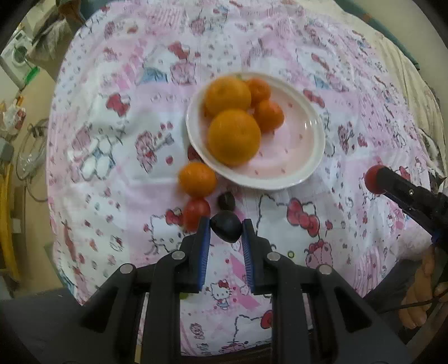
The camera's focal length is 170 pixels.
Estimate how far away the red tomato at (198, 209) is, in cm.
18.6
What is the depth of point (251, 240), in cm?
9.0
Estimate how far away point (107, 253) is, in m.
0.15
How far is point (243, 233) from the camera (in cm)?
10.3
